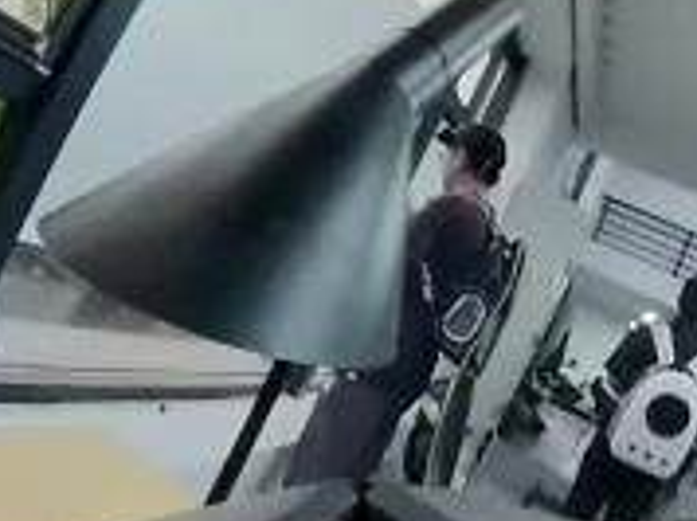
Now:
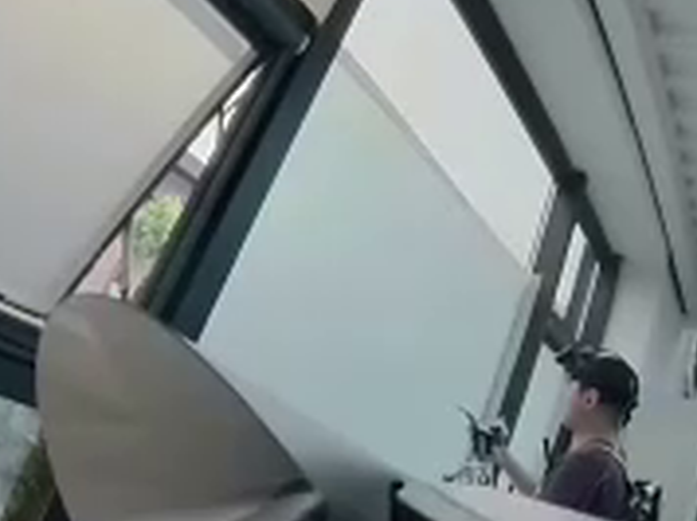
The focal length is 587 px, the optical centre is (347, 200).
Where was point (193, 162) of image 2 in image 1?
out of view
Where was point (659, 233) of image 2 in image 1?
[569, 41]
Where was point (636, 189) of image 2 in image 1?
out of view
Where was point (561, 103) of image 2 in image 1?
out of view
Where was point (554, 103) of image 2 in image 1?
out of view
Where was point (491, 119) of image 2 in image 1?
out of view
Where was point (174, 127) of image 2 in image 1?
out of view
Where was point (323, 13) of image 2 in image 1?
out of view
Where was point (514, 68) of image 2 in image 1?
out of view
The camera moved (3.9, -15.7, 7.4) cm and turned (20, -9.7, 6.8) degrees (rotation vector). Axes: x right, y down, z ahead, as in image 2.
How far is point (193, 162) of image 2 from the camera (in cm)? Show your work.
Same point in image 1: out of view, so can't triangulate
Depth by eye ≈ 124.1 cm
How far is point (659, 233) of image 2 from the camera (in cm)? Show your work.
Same point in image 1: (569, 41)
Lens distortion: too large to triangulate
Depth by eye ≈ 300.4 cm
